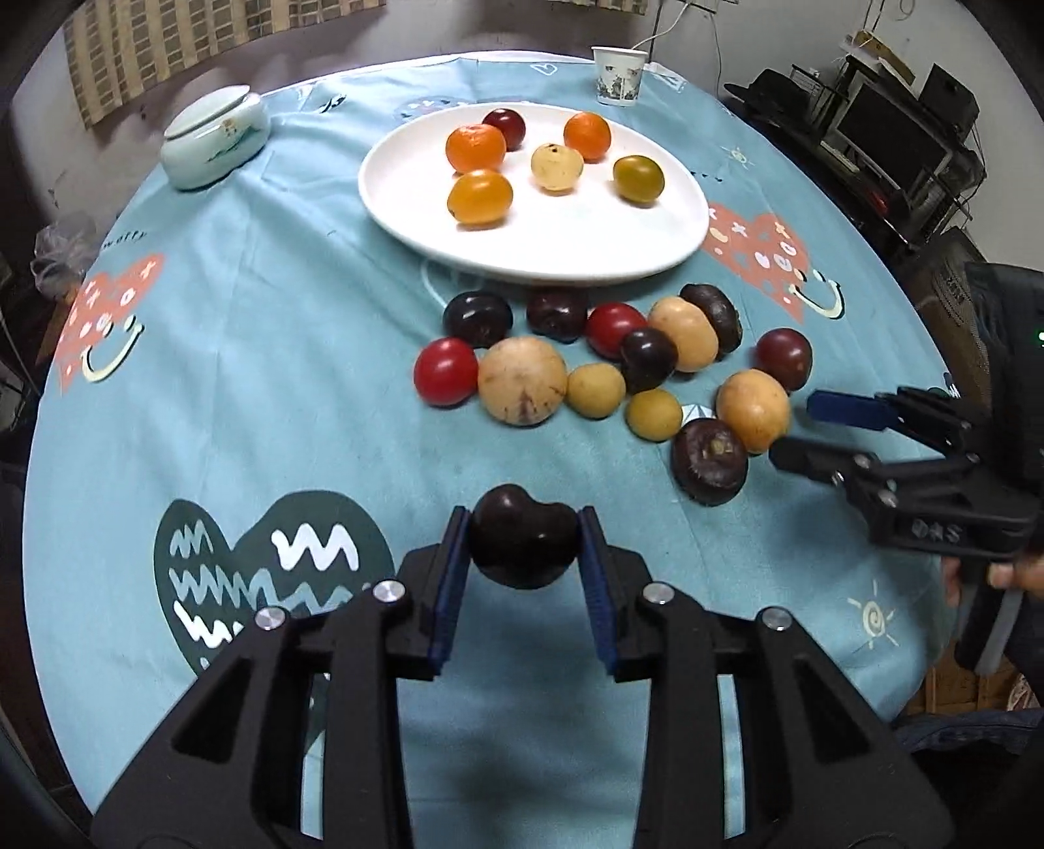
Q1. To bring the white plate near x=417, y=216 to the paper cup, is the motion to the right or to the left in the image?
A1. right

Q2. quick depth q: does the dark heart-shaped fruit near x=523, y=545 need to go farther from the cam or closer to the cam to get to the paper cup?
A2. farther

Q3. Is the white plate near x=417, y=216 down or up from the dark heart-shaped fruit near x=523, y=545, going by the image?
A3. up

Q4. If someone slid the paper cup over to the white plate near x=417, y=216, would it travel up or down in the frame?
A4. down

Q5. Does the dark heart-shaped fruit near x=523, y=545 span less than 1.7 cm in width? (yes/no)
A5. no

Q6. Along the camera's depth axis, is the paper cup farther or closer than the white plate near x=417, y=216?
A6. farther

